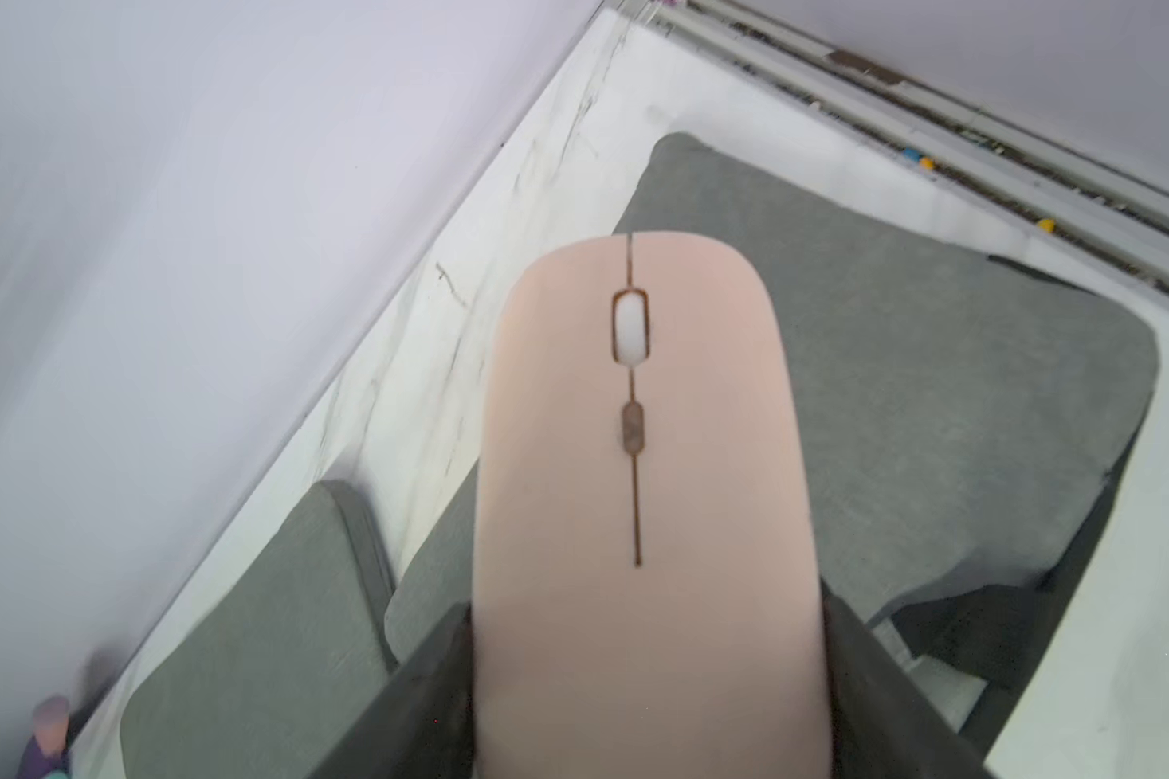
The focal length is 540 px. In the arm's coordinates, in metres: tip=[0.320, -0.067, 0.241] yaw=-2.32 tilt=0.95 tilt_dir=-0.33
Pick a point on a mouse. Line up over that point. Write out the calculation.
Mouse: at (643, 518)
Where the gripper would land: (645, 635)
Gap right in the picture ≈ 0.009 m
Gap up in the picture ≈ 0.017 m
Picture right, in the arm's axes = (cos(yaw), sin(yaw)) = (cos(-2.32), sin(-2.32)) = (-0.681, -0.732)
Picture up, in the arm's axes = (-sin(yaw), cos(yaw)) = (0.732, -0.681)
Move = gap right × picture right + gap up × picture up = 0.009 × (-0.681, -0.732) + 0.017 × (0.732, -0.681) = (0.006, -0.018) m
Goal = tip + move = (0.320, -0.067) + (0.006, -0.018) = (0.326, -0.085) m
Distance to move = √(0.006² + (-0.018)²) = 0.019 m
Lined up to begin with (within 0.02 m)? 0.019 < 0.02, so yes
